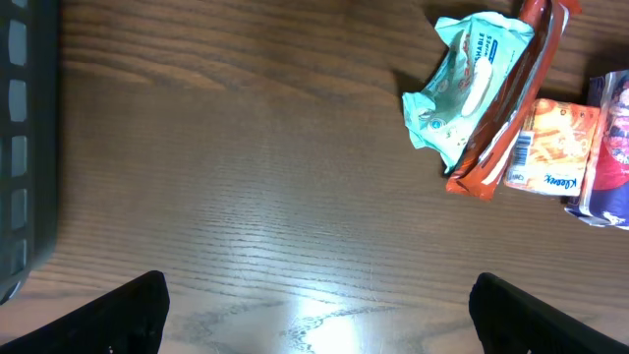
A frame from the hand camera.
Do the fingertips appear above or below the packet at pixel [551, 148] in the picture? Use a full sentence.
In the picture, the fingertips are below the packet at pixel [551, 148].
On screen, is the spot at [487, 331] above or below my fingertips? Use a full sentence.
The spot at [487, 331] appears below the fingertips in the picture.
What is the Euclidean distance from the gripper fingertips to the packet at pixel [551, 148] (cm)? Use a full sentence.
The packet at pixel [551, 148] is located 25.0 centimeters from the end effector's fingertips.
